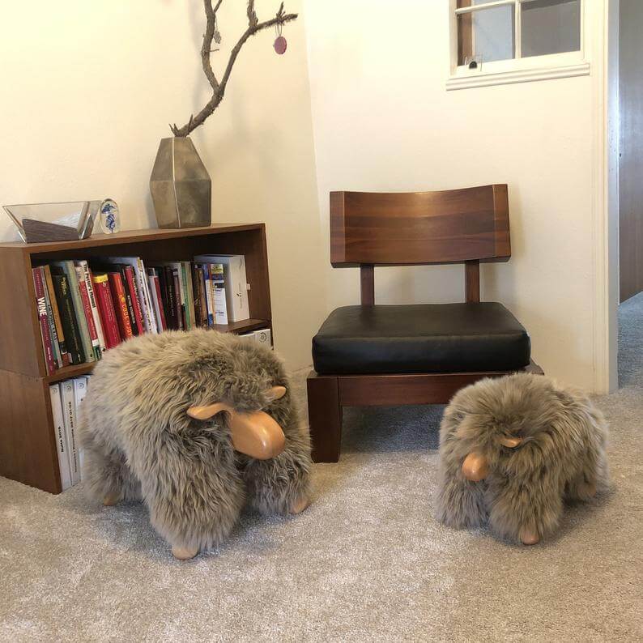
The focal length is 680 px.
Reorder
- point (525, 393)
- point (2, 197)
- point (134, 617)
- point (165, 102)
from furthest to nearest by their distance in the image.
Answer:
point (165, 102) > point (2, 197) > point (525, 393) > point (134, 617)

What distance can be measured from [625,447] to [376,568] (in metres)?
0.91

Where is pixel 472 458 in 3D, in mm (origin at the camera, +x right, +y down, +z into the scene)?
(312, 283, 1402)

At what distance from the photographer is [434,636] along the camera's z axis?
114 cm

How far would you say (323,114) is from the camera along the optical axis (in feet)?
8.80

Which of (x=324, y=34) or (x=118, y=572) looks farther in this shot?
(x=324, y=34)

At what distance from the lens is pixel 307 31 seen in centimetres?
265

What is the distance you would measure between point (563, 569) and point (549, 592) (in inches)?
3.5

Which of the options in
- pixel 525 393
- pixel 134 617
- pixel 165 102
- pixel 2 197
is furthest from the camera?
pixel 165 102

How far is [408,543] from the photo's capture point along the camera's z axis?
144cm

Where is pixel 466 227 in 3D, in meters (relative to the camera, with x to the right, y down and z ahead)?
(0.48, -0.31, 2.25)

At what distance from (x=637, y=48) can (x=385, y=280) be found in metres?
2.46

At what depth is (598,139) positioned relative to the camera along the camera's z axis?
86.8 inches

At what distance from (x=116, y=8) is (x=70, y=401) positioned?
119 centimetres

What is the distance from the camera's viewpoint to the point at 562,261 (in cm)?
235

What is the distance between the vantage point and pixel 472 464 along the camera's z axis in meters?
1.39

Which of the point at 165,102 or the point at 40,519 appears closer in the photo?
the point at 40,519

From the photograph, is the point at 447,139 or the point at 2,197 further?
the point at 447,139

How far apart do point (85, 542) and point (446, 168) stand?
5.65 ft

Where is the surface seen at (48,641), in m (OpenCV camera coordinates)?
(-0.47, 0.56, 1.18)

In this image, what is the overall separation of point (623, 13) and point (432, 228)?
2414mm

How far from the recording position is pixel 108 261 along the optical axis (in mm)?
1960

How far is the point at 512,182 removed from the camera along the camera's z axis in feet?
7.79
